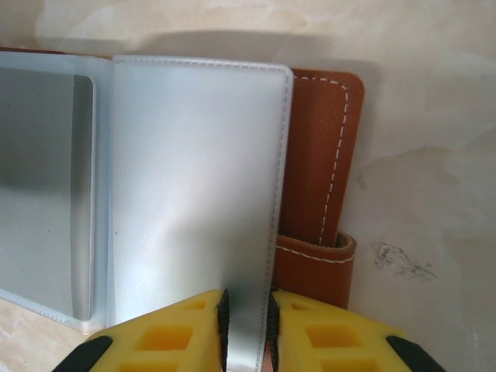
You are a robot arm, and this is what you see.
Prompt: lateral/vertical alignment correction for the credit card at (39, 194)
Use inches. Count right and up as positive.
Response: (-2.9, +1.0)

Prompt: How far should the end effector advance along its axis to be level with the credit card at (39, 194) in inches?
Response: 1.0

